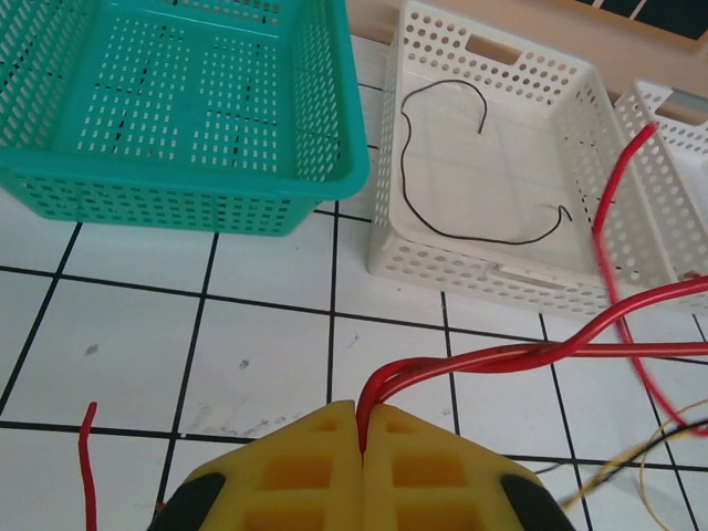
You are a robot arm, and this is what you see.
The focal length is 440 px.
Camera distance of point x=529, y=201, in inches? It's roughly 19.0 inches from the lens.
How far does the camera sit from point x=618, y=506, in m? Estimated at 0.332 meters.
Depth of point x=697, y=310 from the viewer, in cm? 45.5 centimeters.
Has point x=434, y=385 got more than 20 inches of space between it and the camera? nope
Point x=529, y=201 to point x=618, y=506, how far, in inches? Roughly 11.7 inches.
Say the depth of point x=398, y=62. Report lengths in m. It's 0.409 meters away.
